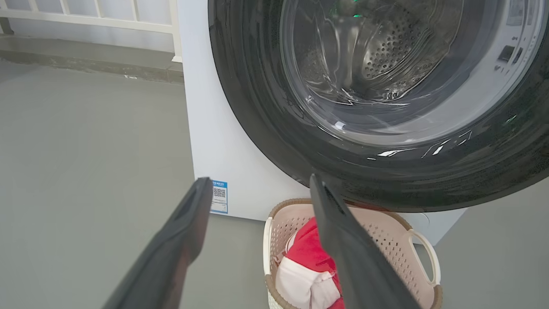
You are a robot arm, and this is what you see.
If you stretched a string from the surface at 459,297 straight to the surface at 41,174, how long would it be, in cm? Roughly 95.6 cm in a straight line.
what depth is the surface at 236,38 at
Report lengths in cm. Maybe 32.3 cm.
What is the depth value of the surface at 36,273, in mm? Close to 427 mm.
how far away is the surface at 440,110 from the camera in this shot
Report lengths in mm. The camera is 404 mm from the surface at 440,110.
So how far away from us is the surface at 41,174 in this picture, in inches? 22.9 in from the camera.
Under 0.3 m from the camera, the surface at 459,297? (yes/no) No.
